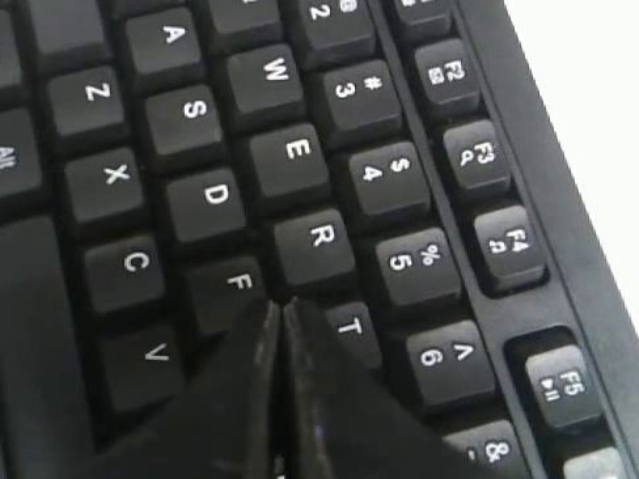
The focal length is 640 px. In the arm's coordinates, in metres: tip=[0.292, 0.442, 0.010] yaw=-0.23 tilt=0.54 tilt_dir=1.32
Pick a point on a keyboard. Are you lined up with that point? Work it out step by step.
Keyboard: pixel (197, 109)
Where the gripper would land: (280, 380)
Error right in the picture: about -0.018 m
Error up in the picture: about 0.054 m
Picture right, in the arm's axes = (cos(yaw), sin(yaw)) = (cos(-0.23), sin(-0.23)) = (0.974, -0.228)
Picture up, in the arm's axes = (-sin(yaw), cos(yaw)) = (0.228, 0.974)
Move = error right * picture right + error up * picture up = -0.018 * (0.974, -0.228) + 0.054 * (0.228, 0.974) = (-0.005, 0.057) m
New position = tip + move = (0.292, 0.442) + (-0.005, 0.057) = (0.287, 0.499) m
Length of the move = sqrt((-0.005)^2 + 0.057^2) = 0.057 m
Lined up (within 0.02 m)? 0.057 >= 0.02, so no
